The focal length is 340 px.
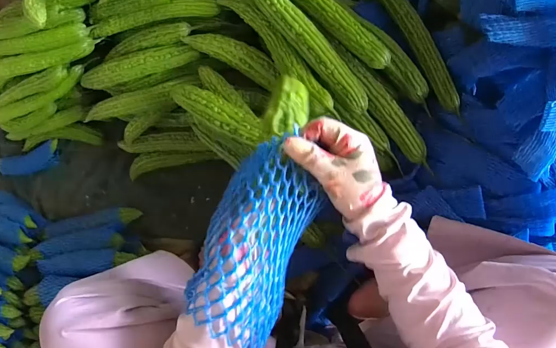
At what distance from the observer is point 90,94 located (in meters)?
0.710

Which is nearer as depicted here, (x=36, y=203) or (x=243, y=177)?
(x=243, y=177)

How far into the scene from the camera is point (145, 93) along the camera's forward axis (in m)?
0.579

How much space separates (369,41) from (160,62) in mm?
359

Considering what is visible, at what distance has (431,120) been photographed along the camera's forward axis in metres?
0.548

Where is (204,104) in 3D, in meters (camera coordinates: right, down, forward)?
(-0.111, -0.108, 0.504)

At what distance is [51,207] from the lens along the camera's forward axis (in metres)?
0.746

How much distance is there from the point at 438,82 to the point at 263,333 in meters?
0.470

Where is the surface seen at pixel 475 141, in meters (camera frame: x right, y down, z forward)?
(0.324, -0.059, 0.481)

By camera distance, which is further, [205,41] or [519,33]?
[205,41]

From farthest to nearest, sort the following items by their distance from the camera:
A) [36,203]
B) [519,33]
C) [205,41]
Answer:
[36,203]
[205,41]
[519,33]

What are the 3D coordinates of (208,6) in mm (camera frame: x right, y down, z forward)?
(-112, -289, 521)

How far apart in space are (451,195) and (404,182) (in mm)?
93

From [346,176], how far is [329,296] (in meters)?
0.385

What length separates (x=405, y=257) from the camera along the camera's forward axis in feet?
0.987

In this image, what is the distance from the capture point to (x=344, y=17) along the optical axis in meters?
0.465

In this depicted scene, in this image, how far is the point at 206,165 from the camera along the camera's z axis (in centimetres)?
70.2

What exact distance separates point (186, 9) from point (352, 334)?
0.571 metres

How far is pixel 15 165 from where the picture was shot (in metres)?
0.723

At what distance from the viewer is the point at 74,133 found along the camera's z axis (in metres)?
0.713

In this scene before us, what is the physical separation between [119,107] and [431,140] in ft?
1.892

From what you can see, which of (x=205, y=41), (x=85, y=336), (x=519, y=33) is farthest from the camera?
(x=205, y=41)
